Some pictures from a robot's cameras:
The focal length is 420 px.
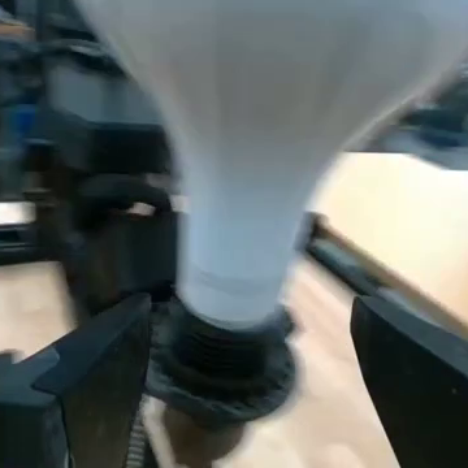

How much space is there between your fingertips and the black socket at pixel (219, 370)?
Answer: 29 millimetres
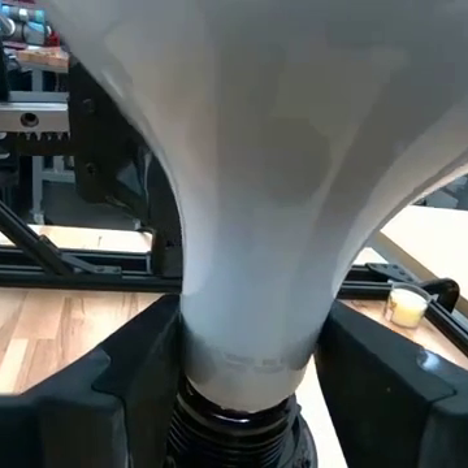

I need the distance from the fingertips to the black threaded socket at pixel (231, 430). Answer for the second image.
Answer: 30 millimetres
